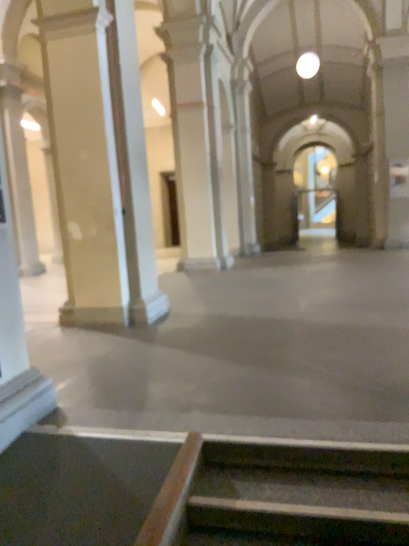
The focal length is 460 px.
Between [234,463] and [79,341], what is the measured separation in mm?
2457

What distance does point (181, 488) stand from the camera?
6.63 ft

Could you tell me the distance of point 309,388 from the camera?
293 cm

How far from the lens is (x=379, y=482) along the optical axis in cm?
215

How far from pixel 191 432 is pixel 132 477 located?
391 millimetres

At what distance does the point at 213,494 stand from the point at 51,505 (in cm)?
71

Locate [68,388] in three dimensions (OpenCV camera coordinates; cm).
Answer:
(-94, 84, 319)

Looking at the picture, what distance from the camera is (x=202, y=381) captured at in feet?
10.4

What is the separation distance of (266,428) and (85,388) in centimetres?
137

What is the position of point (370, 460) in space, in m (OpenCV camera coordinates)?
(0.82, 0.95, 2.26)

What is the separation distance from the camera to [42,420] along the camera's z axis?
270cm

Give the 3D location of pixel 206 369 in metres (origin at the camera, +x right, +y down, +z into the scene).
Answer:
(0.02, 0.76, 3.43)

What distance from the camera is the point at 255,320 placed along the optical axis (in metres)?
4.75

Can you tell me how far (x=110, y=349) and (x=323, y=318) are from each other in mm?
2110

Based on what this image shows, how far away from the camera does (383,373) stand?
3.07 meters

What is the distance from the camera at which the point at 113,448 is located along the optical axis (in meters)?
2.36

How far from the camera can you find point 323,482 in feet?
7.11
